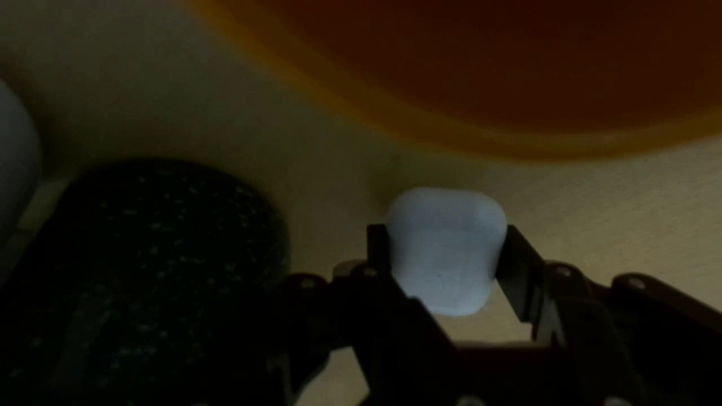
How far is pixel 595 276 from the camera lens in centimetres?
23.0

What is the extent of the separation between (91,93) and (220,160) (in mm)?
43

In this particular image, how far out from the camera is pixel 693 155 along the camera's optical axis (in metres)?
0.170

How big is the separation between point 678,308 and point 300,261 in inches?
5.67

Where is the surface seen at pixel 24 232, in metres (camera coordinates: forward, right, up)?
(0.166, -0.136, -0.011)

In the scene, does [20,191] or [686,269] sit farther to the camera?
[686,269]

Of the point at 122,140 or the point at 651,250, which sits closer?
the point at 122,140

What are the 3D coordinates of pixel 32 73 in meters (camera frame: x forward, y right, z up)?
(0.120, -0.096, 0.038)

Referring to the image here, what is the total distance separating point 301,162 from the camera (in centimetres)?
15.3

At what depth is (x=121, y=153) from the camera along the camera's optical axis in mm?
143

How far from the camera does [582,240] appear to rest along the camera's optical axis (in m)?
0.205

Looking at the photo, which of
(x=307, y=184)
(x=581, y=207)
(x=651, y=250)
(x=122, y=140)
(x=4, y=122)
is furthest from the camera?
(x=651, y=250)

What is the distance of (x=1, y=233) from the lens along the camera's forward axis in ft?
0.401

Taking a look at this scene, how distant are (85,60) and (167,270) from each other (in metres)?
0.065

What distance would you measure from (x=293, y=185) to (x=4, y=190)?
8.6 cm

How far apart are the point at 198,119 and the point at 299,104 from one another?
3.4 cm

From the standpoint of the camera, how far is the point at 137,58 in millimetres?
120

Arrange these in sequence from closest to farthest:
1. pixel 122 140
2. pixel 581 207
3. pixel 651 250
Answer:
pixel 122 140
pixel 581 207
pixel 651 250

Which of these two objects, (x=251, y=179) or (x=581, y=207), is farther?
(x=581, y=207)

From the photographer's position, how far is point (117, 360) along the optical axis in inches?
3.73

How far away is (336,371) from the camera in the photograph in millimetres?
299

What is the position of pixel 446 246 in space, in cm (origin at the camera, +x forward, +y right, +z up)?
(14.5, 2.9, -1.5)
